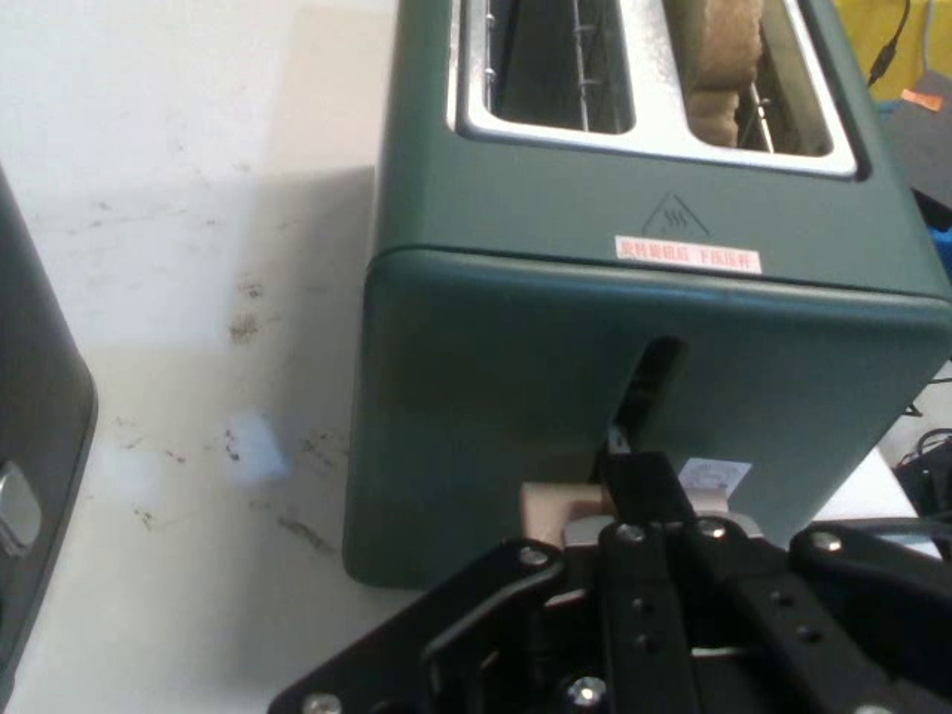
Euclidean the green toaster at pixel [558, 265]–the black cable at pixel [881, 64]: 43.1 inches
